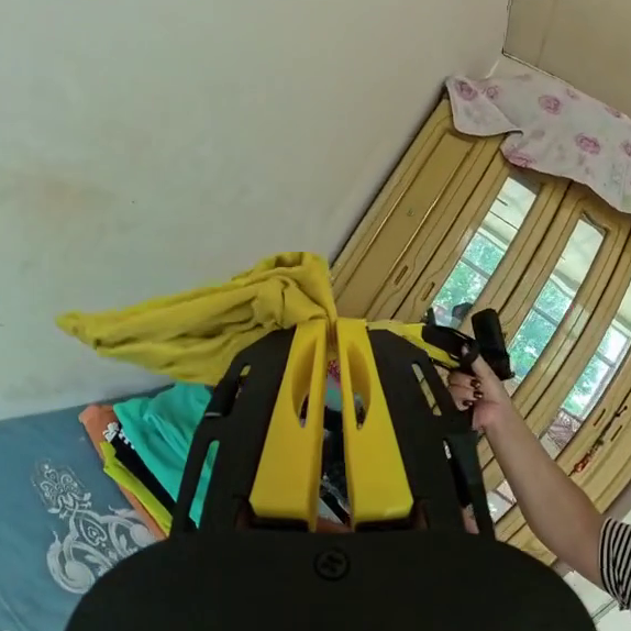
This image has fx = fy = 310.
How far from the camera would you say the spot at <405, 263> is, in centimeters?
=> 144.2 cm
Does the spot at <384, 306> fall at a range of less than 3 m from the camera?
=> Yes
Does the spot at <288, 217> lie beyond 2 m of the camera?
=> No
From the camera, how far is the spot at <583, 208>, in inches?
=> 45.0 in
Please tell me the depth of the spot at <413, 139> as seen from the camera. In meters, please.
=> 1.500 m
